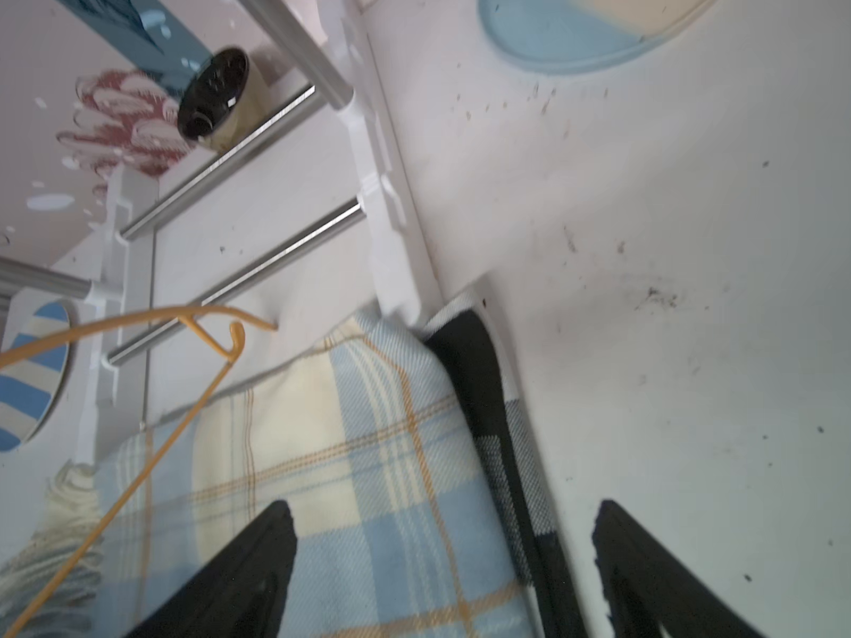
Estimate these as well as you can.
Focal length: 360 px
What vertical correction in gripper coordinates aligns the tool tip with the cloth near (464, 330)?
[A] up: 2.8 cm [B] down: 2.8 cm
B
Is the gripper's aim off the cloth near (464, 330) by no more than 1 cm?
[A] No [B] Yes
A
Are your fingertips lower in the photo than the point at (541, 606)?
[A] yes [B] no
B
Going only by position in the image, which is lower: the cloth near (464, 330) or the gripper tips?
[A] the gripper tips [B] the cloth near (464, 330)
A
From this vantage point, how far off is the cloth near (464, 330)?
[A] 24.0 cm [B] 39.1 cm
A
